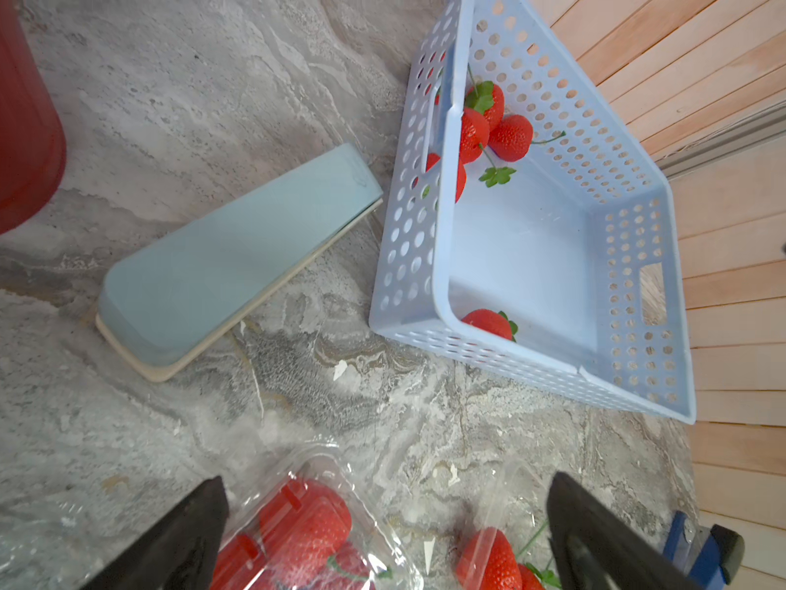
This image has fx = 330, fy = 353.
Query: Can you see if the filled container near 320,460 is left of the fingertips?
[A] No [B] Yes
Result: [B]
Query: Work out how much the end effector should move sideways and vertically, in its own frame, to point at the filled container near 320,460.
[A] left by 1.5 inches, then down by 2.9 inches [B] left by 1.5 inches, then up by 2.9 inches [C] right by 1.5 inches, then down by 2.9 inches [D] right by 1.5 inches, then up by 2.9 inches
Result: [A]
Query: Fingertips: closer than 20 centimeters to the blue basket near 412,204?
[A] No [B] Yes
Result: [B]
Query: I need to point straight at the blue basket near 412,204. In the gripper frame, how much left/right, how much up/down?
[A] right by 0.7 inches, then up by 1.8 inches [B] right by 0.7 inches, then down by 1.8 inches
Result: [A]
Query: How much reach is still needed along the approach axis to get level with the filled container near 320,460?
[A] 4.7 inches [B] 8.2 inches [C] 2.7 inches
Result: [C]
